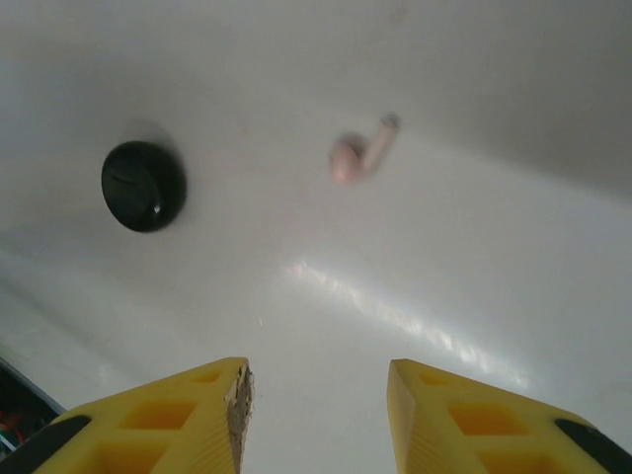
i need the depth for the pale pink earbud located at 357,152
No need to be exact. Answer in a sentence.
The depth is 16 cm.
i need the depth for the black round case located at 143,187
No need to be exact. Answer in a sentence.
The depth is 20 cm.
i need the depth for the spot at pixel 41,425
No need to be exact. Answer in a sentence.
The depth is 35 cm.
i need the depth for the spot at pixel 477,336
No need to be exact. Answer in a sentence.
The depth is 16 cm.
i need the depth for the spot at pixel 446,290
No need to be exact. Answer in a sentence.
The depth is 16 cm.
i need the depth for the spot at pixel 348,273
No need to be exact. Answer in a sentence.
The depth is 18 cm.
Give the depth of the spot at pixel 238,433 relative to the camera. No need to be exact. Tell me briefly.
Estimated at 8 cm.
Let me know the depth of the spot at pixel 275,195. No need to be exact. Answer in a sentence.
It's roughly 18 cm from the lens.
